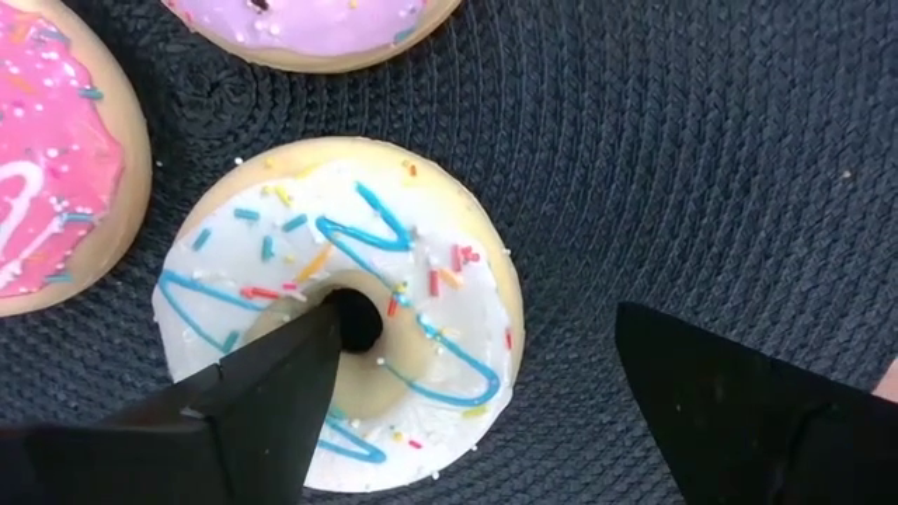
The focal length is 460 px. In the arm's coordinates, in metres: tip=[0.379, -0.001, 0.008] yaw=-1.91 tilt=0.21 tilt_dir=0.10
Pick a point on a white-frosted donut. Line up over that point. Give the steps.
White-frosted donut: at (338, 215)
Going straight down, the gripper lands at: (490, 327)
Offset right in the picture ≈ -0.027 m
Offset up in the picture ≈ 0.030 m
Picture right, in the arm's axes = (cos(yaw), sin(yaw)) = (cos(-1.91), sin(-1.91)) = (-0.333, -0.943)
Picture up, in the arm's axes = (-sin(yaw), cos(yaw)) = (0.943, -0.333)
Move = offset right * picture right + offset up * picture up = -0.027 * (-0.333, -0.943) + 0.030 * (0.943, -0.333) = (0.037, 0.015) m
Goal = tip + move = (0.379, -0.001) + (0.037, 0.015) = (0.416, 0.014) m
Length of the move = sqrt(0.037^2 + 0.015^2) = 0.040 m
Lined up before the move (within 0.02 m)? 0.040 >= 0.02, so no
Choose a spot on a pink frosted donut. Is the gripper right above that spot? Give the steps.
Pink frosted donut: at (73, 167)
Going straight down, the gripper lands at: (490, 327)
Offset right in the picture ≈ -0.084 m
Offset up in the picture ≈ 0.038 m
Picture right, in the arm's axes = (cos(yaw), sin(yaw)) = (cos(-1.91), sin(-1.91)) = (-0.333, -0.943)
Picture up, in the arm's axes = (-sin(yaw), cos(yaw)) = (0.943, -0.333)
Move = offset right * picture right + offset up * picture up = -0.084 * (-0.333, -0.943) + 0.038 * (0.943, -0.333) = (0.064, 0.067) m
Goal = tip + move = (0.379, -0.001) + (0.064, 0.067) = (0.443, 0.066) m
Length of the move = sqrt(0.064^2 + 0.067^2) = 0.093 m
Lined up (within 0.02 m)? 0.093 >= 0.02, so no
